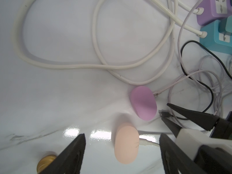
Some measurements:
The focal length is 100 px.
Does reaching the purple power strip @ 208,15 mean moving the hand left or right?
Right

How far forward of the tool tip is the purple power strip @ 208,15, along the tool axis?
19.2 centimeters

